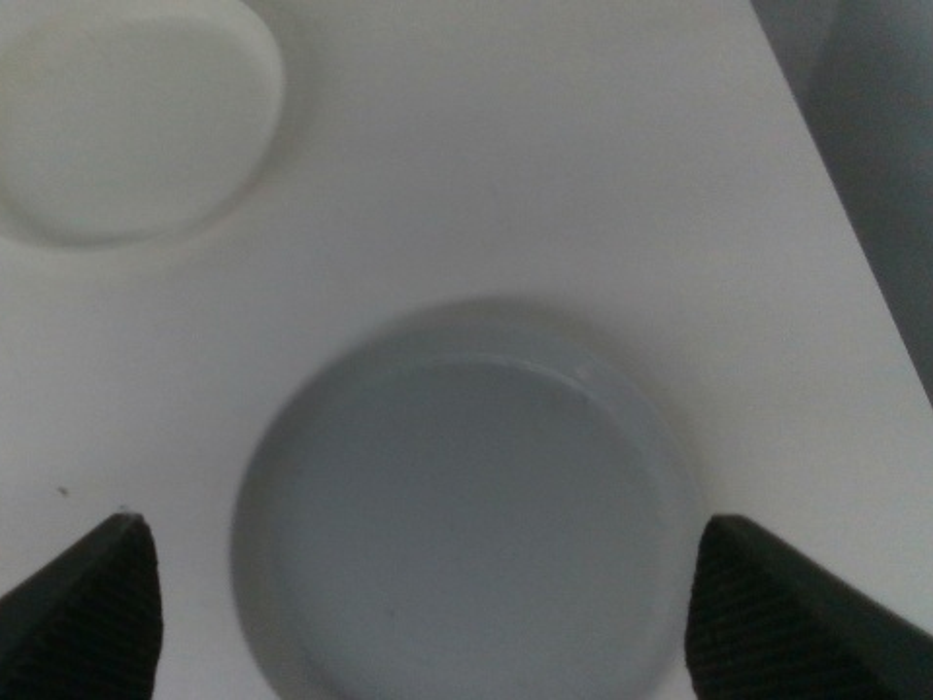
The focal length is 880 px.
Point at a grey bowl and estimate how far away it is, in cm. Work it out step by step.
Pixel: (463, 525)
Edge pixels: (238, 500), (702, 500)
Apparent size = 702 - 238 = 464 px
Real size ≈ 19.0 cm
Depth = focal length × real size / apparent size = 880 × 19.0 / 464 = 36.0 cm
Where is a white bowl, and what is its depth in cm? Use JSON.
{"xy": [123, 127], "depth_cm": 47.9}
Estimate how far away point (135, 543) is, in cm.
10.7
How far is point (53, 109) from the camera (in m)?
0.488
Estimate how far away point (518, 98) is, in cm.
45.6
